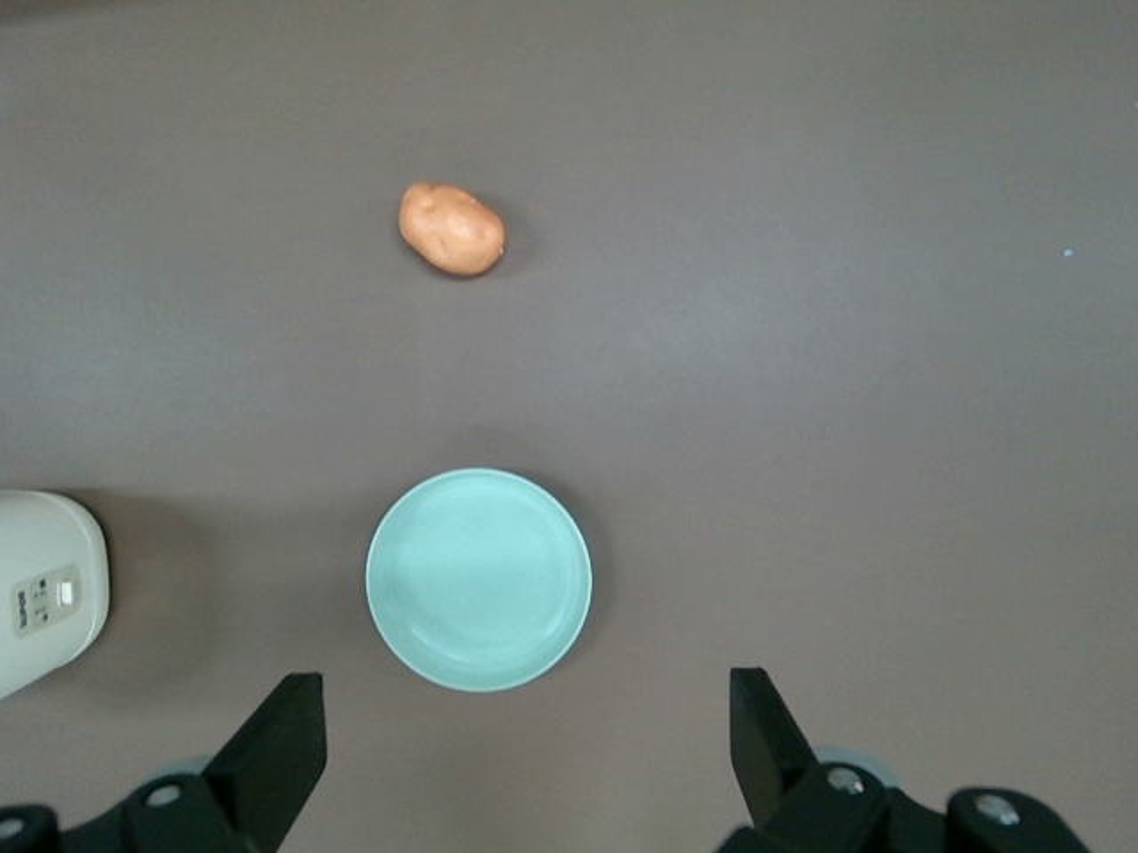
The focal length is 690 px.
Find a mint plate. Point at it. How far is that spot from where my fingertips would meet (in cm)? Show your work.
Where the fingertips would meet: pixel (534, 663), depth ≈ 15.5 cm
Mint plate: pixel (479, 580), depth ≈ 62.1 cm
Ahead = object depth − fingertip depth = 62.1 − 15.5 = 46.6 cm
Right of the fingertips ≈ -7.9 cm
Down from the fingertips ≈ 8.5 cm
Straight-line distance = √(ahead² + right² + down²) = √(46.6² + (-7.9)² + 8.5²) = 48.0 cm
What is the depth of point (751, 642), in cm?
63.0
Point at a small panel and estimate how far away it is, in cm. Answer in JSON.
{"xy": [48, 601], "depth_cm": 53.9}
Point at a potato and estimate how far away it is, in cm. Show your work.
Location: (452, 230)
Edges: (404, 194), (497, 263)
Size in pixels = √((497 − 404)² + (263 − 194)²) = 116 px
True size ≈ 9.4 cm
Distance = focal length × true size / size in pixels = 690 × 9.4 / 116 = 55.9 cm
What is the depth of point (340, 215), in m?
0.611
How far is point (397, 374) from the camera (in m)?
0.619
